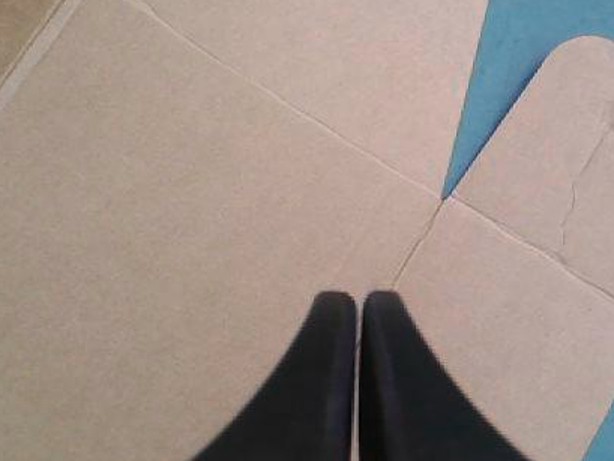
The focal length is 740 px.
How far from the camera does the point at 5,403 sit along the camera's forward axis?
309 millimetres

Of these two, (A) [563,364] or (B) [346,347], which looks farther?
(A) [563,364]

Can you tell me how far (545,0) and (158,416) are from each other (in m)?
0.239

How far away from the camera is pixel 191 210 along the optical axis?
1.022 feet

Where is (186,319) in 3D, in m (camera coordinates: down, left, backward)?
(0.035, 0.048, -0.310)

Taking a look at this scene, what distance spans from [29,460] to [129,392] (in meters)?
0.045

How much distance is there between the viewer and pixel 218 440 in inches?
3.17

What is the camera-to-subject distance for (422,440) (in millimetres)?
79

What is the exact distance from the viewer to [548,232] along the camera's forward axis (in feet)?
1.016

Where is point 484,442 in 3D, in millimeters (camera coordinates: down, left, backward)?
(22, -19, -80)

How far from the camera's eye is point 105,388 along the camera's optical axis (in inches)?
12.19

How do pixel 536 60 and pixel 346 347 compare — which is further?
pixel 536 60

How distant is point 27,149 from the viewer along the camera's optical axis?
314 mm

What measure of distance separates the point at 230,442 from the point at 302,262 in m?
0.231

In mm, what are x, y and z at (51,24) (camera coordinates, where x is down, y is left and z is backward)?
(-88, 109, -318)

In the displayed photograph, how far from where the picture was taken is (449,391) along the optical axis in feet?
0.298

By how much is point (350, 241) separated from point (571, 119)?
109mm

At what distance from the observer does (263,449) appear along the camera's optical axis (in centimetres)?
7.8

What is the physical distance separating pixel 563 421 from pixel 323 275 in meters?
0.113

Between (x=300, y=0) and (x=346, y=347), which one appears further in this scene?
(x=300, y=0)
